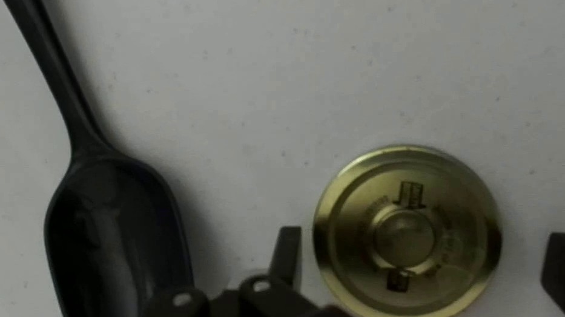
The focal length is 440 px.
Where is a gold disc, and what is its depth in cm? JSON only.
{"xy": [407, 224], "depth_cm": 16.0}
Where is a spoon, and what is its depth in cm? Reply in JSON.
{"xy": [116, 247], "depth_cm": 15.3}
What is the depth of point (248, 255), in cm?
17.4
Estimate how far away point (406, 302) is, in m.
0.17
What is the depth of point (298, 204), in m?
0.17
